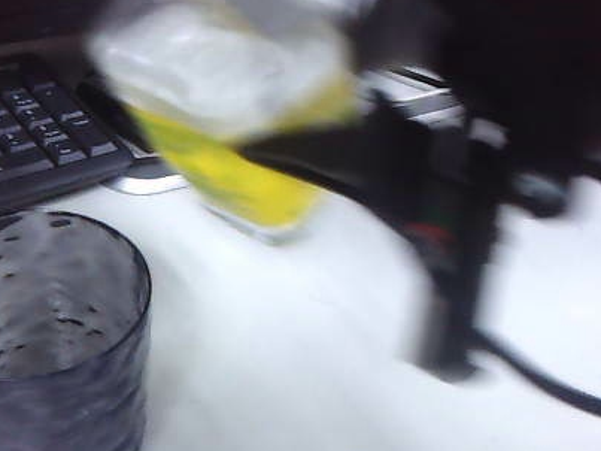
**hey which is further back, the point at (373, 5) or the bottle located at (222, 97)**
The more distant is the bottle located at (222, 97).

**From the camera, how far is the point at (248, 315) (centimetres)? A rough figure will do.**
The depth is 35 centimetres.

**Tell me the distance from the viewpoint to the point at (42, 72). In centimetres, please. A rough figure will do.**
The camera is 44 centimetres from the point at (42, 72).

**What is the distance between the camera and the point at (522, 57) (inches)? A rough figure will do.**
It's roughly 6 inches from the lens.

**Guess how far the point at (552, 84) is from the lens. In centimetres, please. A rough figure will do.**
It's roughly 15 centimetres from the lens.

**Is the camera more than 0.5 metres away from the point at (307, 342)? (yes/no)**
no

